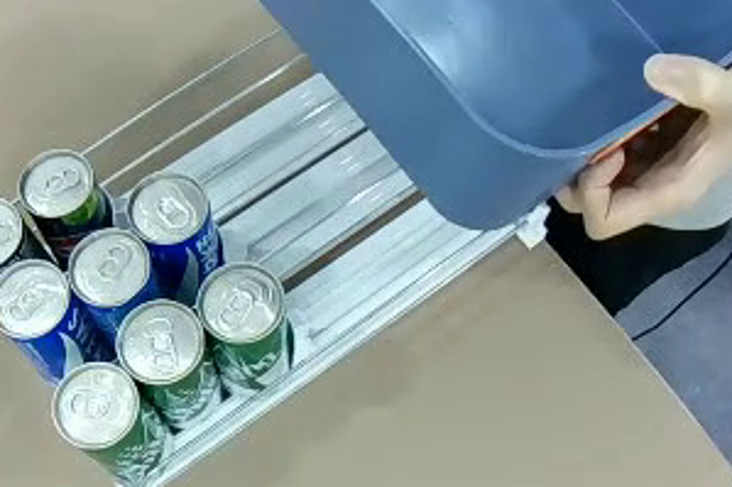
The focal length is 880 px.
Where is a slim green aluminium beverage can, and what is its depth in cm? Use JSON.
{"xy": [241, 307], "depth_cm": 51.8}
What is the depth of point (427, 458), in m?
0.619
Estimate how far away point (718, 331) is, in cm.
155.8
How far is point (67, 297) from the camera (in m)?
0.521
